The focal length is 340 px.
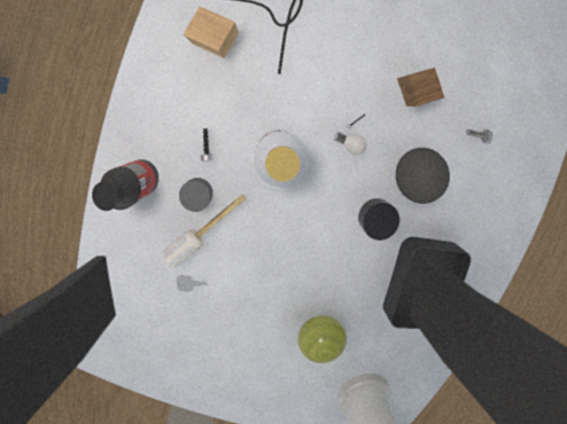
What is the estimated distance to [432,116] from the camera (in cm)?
39.0

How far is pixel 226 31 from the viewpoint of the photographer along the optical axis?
1.019 feet

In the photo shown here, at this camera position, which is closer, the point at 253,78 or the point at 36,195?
the point at 253,78

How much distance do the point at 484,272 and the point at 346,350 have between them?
0.812ft

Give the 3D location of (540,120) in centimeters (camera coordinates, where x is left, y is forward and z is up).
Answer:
(-38.6, 39.5, 13.8)

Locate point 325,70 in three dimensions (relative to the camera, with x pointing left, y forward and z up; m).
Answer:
(-0.051, 0.372, 0.166)

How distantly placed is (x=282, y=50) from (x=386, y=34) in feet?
0.424

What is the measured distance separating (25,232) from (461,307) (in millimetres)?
1781

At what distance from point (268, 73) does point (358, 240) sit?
0.771 feet

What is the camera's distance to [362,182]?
41.0cm

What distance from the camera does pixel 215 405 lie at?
1.651 feet

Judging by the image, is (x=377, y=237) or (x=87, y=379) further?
(x=87, y=379)

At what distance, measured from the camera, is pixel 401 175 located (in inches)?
14.42

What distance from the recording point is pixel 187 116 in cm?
37.9

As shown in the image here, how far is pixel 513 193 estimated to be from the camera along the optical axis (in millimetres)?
423

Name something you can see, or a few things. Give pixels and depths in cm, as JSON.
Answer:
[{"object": "cylinder", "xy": [195, 194], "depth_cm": 38.3}, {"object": "bolt", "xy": [206, 147], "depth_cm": 38.1}, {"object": "block", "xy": [211, 32], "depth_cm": 31.0}, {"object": "ball", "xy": [422, 175], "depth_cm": 34.6}, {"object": "bottle", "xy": [280, 158], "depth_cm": 28.6}, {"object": "screwdriver", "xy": [194, 238], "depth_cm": 39.5}]

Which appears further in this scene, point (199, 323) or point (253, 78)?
point (199, 323)

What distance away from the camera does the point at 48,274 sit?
1.368m
